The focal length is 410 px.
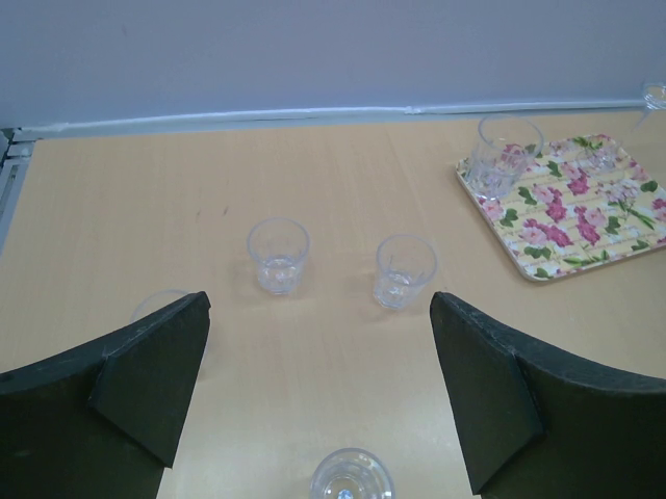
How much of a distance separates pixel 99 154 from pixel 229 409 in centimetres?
40.2

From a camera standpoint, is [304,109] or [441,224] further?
[304,109]

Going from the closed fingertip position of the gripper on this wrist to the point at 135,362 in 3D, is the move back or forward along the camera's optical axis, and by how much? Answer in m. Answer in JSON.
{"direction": "back", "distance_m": 0.053}

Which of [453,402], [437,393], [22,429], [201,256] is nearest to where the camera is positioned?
[22,429]

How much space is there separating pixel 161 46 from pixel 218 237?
0.882 feet

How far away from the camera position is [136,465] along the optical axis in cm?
9.7

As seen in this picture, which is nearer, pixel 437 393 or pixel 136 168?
pixel 437 393

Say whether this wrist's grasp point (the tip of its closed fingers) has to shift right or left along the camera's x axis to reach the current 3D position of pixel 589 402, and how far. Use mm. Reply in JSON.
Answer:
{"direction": "right", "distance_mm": 42}

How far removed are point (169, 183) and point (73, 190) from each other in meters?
0.12

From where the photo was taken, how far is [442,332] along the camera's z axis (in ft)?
0.45

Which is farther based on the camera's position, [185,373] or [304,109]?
[304,109]

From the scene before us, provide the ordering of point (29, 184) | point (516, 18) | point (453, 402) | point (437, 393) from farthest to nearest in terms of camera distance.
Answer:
point (516, 18) → point (29, 184) → point (437, 393) → point (453, 402)

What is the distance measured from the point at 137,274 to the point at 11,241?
0.16 metres

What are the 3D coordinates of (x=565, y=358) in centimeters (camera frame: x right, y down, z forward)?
(4.8, 2.2, 8.5)

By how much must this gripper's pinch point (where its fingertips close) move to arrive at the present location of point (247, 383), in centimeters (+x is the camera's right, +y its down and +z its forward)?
(-8.3, 11.1, 25.5)

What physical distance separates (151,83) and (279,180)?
23.0cm

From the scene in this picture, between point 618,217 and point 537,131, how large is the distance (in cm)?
18.5

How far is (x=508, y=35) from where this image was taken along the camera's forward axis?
0.61 metres

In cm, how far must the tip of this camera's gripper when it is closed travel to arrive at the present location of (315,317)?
30.5

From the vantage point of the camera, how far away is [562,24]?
0.61 meters

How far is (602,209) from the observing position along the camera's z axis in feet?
1.90

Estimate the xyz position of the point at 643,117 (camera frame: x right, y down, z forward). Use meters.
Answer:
(0.551, -0.246, 0.722)

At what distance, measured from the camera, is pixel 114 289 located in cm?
44.7

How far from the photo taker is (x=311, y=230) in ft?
1.69

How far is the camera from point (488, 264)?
0.51 metres

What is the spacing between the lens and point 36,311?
0.42m

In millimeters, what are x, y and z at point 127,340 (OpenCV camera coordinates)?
(-50, 21, 98)
